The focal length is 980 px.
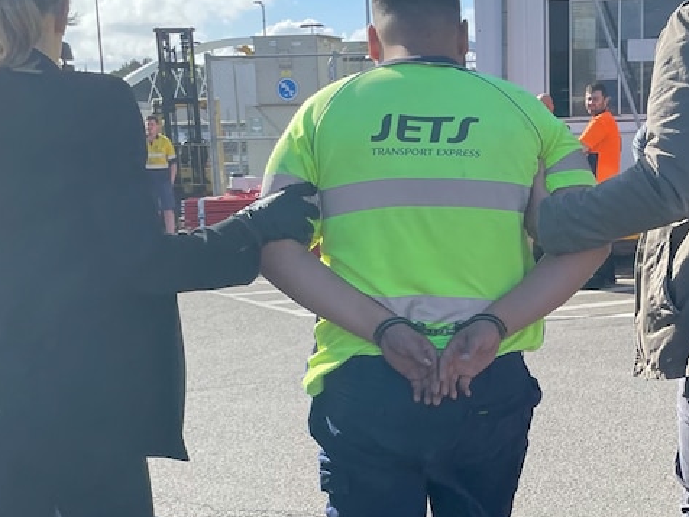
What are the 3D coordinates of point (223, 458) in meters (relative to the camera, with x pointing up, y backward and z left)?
(-0.99, -4.96, 0.59)

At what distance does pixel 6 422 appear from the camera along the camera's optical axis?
2.11 metres

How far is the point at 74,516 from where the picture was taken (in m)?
2.18

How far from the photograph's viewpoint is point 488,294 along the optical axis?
218 centimetres

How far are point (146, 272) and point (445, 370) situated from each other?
0.66m

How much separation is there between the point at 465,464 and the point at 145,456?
2.31 ft

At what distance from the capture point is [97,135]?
6.84ft

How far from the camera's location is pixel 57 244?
208 cm

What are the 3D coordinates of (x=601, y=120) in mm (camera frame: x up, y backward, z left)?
(1300, -9131, -2425)

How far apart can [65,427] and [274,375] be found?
4.46 meters

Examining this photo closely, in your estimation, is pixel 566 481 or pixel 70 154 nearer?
pixel 70 154

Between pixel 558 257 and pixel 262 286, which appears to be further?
pixel 262 286

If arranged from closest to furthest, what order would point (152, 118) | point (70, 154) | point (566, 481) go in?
point (70, 154) → point (566, 481) → point (152, 118)

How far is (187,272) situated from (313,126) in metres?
0.43

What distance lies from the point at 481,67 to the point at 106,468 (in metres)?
10.4

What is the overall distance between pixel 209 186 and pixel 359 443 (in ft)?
52.9

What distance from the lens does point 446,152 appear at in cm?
212

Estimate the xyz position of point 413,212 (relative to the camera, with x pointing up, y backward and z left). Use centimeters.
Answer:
(10, -212, -15)

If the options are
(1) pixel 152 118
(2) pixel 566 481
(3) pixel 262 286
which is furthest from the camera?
(1) pixel 152 118

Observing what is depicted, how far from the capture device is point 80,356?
6.92ft

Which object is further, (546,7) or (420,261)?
(546,7)

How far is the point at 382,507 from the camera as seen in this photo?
215 centimetres

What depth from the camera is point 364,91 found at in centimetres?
218
